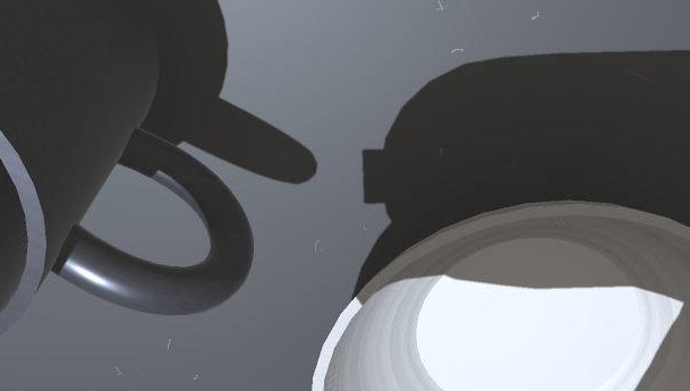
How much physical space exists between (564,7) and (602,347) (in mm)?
108

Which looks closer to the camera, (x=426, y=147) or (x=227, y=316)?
(x=426, y=147)

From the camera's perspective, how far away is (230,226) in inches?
7.16

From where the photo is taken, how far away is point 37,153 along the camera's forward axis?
0.134m

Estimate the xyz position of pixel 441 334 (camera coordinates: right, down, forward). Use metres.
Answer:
(0.029, 0.042, 0.239)

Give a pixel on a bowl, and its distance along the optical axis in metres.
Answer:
(556, 337), 0.239 metres

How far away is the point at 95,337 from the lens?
0.815ft

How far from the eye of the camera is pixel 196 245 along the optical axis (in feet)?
0.757

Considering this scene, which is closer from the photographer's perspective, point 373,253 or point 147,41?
point 147,41

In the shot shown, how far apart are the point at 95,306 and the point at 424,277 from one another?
0.327 ft

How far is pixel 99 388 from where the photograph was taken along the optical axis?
10.19 inches

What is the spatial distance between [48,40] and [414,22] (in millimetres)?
87

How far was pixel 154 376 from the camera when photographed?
25.6 cm

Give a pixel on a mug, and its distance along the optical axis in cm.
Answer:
(54, 128), 14.1 cm

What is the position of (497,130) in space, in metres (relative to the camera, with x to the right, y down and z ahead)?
(0.041, -0.017, 0.210)

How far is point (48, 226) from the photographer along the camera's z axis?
0.136 meters

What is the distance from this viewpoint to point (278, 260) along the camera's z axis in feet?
0.762

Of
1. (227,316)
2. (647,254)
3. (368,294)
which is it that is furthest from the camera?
(227,316)

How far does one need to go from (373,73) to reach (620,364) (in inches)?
4.83
